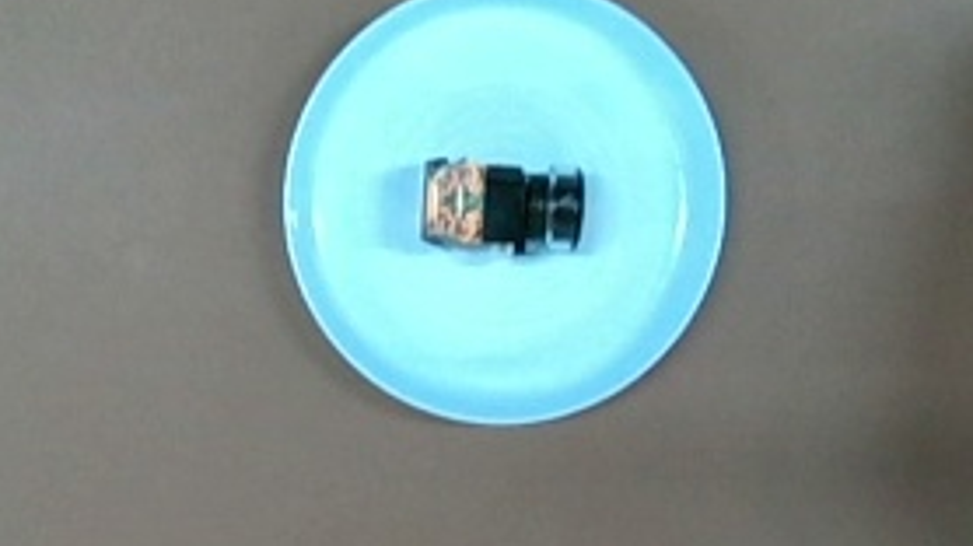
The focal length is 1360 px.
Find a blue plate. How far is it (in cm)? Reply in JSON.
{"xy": [540, 75], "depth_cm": 57.4}
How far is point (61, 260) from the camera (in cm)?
59.0
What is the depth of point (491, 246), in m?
0.58
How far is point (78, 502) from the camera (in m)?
0.60
